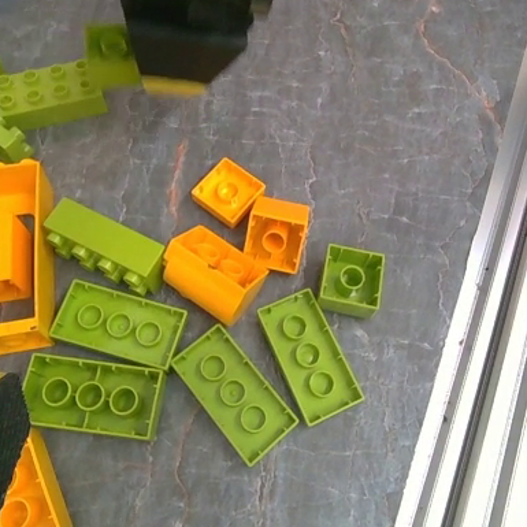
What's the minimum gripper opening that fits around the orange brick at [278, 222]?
The orange brick at [278, 222]: about 0.032 meters.
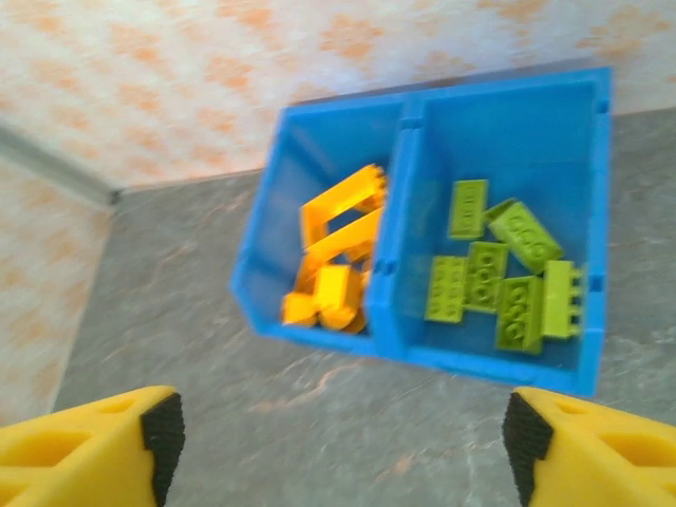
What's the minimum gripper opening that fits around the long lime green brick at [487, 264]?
The long lime green brick at [487, 264]: about 0.030 meters.
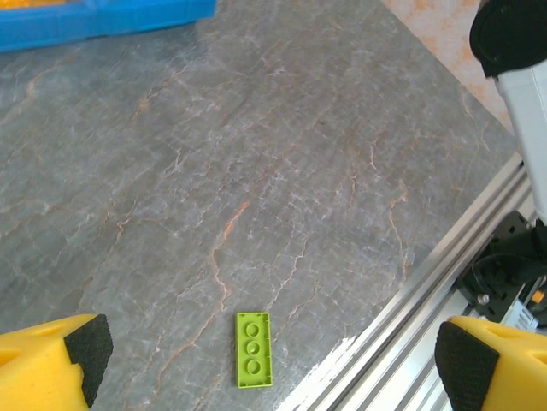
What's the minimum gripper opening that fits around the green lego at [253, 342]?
The green lego at [253, 342]: about 0.033 meters.
